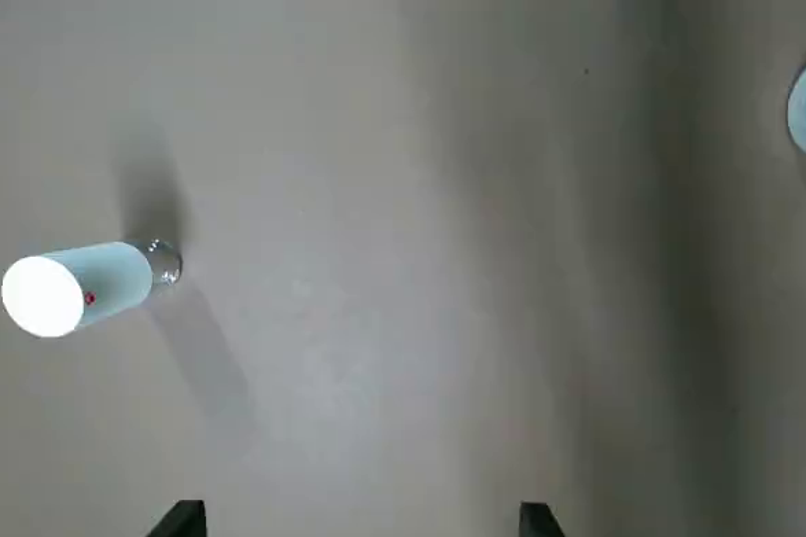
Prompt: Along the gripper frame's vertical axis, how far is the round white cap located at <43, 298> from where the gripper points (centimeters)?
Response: Move the gripper 5.0 centimeters up.

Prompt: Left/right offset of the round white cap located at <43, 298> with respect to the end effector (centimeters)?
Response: Around 24.5 centimeters to the left.

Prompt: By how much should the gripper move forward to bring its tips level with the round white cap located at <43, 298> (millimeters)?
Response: Approximately 222 millimeters.

